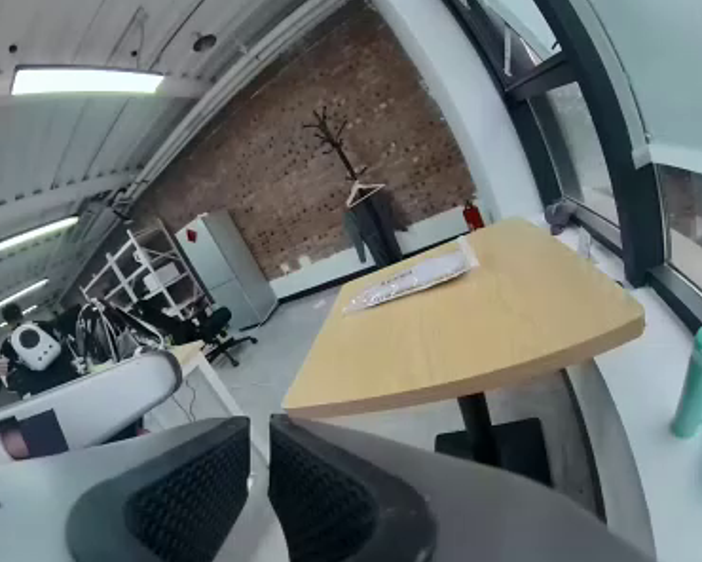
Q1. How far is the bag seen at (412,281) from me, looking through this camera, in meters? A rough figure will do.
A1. 0.75 meters

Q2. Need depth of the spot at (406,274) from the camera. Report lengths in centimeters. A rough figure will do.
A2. 78 centimeters

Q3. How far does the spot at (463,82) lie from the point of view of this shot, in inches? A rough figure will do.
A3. 57 inches

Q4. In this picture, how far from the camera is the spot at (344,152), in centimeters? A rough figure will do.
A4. 285 centimeters

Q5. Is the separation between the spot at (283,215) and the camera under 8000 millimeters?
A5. yes

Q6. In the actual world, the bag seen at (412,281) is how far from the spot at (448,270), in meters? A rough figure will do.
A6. 0.09 meters

